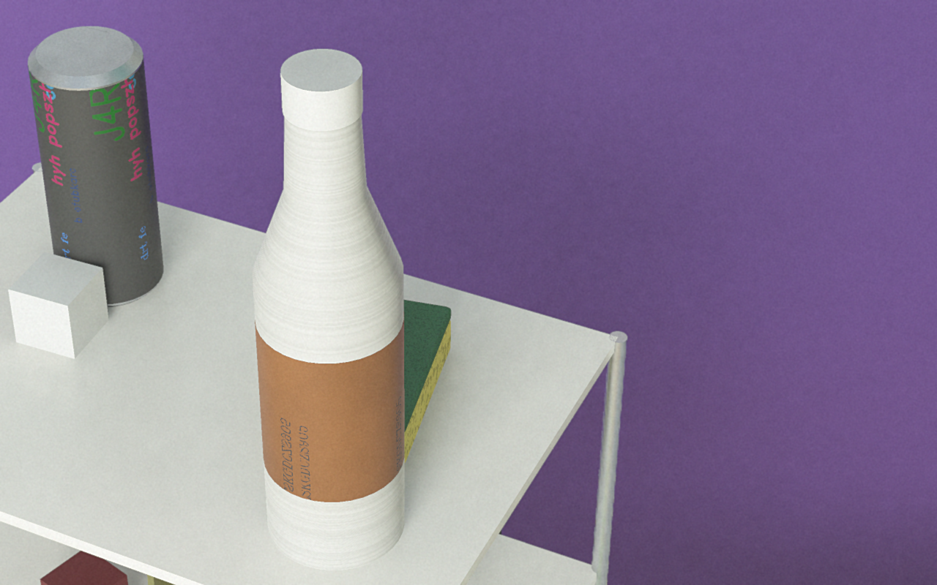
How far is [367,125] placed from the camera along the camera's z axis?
1482mm

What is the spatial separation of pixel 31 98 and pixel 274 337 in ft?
2.310

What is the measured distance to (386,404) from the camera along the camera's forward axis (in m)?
0.821

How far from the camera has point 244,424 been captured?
3.075 ft

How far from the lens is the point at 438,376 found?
0.961 metres

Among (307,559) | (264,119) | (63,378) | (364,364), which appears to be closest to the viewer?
(364,364)

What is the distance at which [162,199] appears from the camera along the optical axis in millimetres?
1505

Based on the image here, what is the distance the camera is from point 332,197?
763mm

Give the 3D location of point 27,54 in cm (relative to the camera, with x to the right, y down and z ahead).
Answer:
(-30.9, -16.7, 141.9)

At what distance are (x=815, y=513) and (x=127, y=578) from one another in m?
0.878

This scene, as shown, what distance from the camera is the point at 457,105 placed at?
4.850ft

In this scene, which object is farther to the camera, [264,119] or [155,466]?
[264,119]

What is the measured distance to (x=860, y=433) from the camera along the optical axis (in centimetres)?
171.9

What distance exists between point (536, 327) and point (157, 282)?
0.191 meters

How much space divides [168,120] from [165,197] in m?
0.068

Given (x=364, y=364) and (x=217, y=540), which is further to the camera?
(x=217, y=540)

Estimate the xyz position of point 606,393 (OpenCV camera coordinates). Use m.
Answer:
(0.069, 0.050, 1.012)

